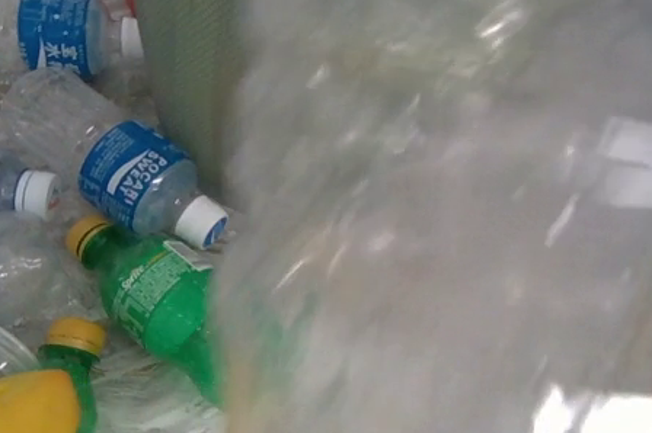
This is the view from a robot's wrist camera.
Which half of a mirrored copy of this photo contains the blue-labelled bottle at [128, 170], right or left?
right
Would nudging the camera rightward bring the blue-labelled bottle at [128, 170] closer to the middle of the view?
no
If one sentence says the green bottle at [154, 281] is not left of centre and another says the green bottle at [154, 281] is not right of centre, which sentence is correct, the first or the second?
the second
